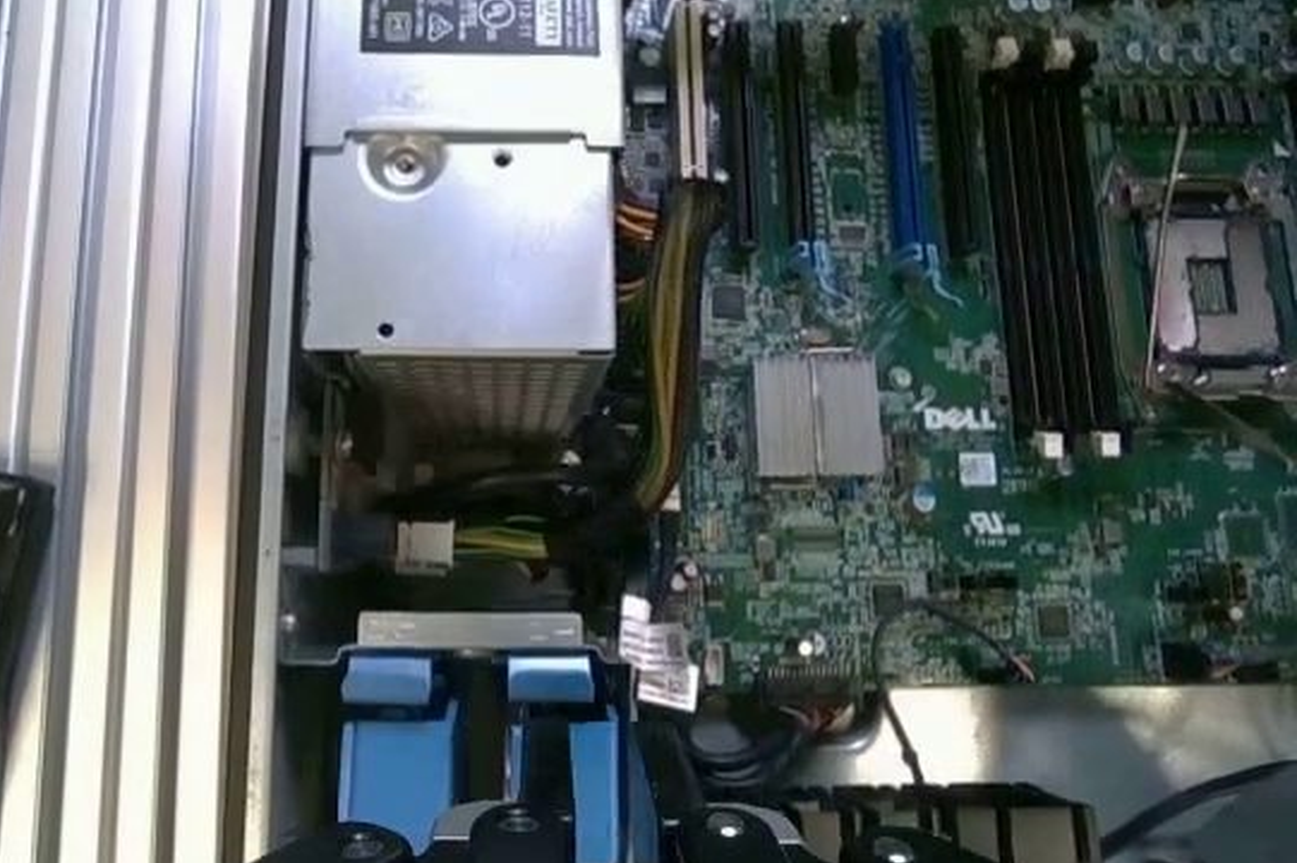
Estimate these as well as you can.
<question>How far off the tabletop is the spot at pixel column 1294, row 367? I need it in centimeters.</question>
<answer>approx. 2.2 cm</answer>
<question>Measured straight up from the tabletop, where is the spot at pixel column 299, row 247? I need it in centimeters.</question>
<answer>approx. 16.6 cm</answer>
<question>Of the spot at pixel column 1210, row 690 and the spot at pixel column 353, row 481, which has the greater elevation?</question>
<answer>the spot at pixel column 353, row 481</answer>
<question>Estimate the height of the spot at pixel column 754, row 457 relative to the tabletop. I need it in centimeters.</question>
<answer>approx. 2.4 cm</answer>
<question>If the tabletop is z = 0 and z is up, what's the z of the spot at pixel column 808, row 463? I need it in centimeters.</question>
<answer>approx. 2.8 cm</answer>
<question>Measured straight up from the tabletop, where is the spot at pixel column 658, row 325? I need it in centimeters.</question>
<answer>approx. 9.9 cm</answer>
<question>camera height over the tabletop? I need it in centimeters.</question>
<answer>approx. 34.7 cm</answer>
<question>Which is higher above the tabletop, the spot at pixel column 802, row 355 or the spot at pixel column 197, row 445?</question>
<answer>the spot at pixel column 802, row 355</answer>
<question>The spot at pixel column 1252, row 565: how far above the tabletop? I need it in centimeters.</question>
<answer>approx. 1.6 cm</answer>
